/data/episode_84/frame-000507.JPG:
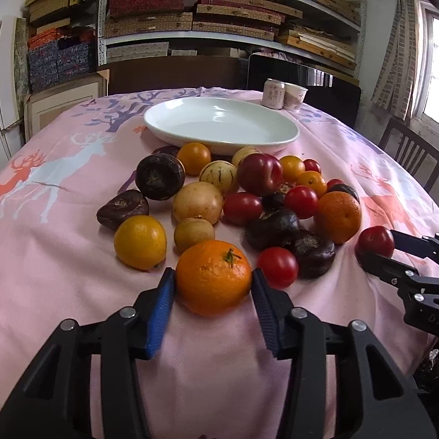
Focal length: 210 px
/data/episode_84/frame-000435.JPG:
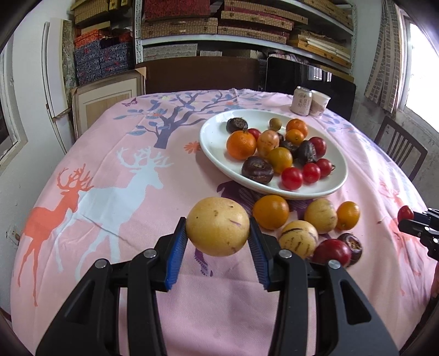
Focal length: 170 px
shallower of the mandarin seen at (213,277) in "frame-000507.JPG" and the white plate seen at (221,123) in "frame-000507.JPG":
the mandarin
